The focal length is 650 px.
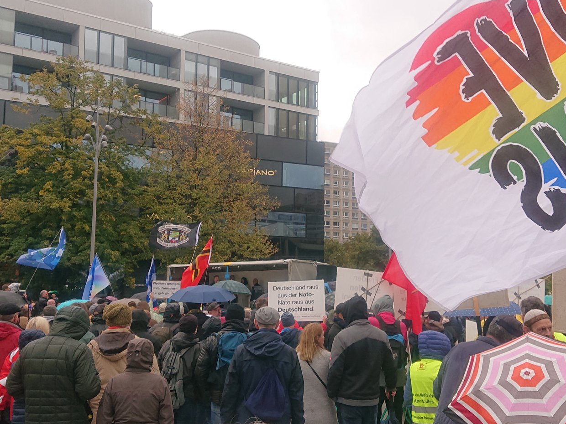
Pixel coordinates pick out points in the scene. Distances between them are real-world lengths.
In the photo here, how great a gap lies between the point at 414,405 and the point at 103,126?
25.3 m

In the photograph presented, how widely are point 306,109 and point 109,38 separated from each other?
15073mm

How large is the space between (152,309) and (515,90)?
11705 mm

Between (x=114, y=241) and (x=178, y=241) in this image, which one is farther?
(x=114, y=241)

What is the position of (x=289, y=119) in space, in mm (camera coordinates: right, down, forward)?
(464, -6851, 47944)

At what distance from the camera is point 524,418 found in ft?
10.1

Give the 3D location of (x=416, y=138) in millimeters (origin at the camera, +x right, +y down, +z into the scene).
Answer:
(827, -456, 4002)

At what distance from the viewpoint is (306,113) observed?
48975 mm

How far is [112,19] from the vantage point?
4434 centimetres

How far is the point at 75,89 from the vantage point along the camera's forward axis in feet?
93.4

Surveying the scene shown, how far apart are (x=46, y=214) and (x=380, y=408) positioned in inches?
830

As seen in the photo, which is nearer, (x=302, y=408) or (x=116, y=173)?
(x=302, y=408)

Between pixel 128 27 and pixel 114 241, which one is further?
pixel 128 27

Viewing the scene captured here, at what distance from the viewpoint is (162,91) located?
44.8 metres

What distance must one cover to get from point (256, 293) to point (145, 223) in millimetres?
8509

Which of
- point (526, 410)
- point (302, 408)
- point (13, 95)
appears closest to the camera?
point (526, 410)

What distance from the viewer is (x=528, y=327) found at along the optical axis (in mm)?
4953

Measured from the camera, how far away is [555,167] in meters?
3.31

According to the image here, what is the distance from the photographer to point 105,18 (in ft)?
138

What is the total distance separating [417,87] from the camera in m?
4.14

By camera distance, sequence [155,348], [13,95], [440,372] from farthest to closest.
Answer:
[13,95] → [155,348] → [440,372]

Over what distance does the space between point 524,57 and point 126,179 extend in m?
26.2

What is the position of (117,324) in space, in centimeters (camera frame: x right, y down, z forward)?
(-149, 102, 589)
